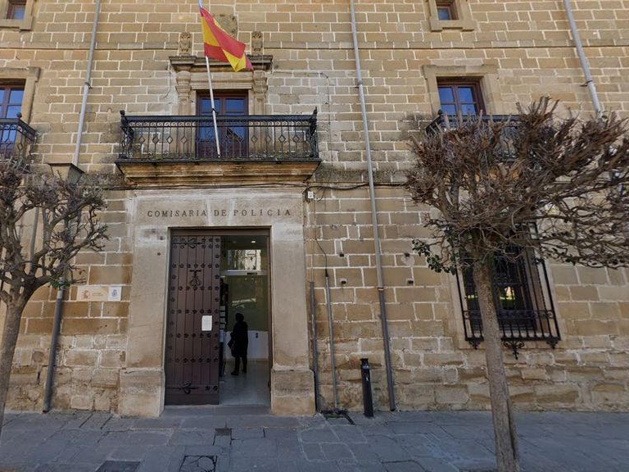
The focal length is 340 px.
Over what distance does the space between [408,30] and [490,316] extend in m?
6.27

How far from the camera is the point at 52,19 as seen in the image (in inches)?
272

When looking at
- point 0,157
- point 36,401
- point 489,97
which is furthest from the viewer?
point 489,97

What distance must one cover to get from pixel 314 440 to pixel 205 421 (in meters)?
1.69

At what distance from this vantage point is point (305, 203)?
6.16 meters

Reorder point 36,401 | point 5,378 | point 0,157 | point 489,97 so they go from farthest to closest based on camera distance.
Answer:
point 489,97 > point 36,401 > point 0,157 > point 5,378

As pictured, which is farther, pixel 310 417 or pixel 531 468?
pixel 310 417

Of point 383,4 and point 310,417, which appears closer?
point 310,417

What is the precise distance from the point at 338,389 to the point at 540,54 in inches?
307

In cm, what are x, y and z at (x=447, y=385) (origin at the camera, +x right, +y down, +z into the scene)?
(219, 245, 548)

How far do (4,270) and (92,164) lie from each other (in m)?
3.40

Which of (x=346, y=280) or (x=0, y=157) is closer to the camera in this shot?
(x=0, y=157)

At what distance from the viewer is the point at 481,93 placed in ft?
22.6

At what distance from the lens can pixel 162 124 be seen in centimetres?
634

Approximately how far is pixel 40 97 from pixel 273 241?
5364 mm

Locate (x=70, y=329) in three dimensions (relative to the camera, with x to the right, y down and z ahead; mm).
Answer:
(-4083, 1567, 5629)

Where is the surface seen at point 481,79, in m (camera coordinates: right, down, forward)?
(3.47, -3.26, 6.95)

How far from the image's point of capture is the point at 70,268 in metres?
3.83

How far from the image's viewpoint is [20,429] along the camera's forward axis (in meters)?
4.65

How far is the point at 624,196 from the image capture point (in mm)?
3396

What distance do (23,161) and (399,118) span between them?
6744 mm

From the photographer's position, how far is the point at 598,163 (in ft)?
11.2

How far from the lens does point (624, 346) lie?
5.67 m
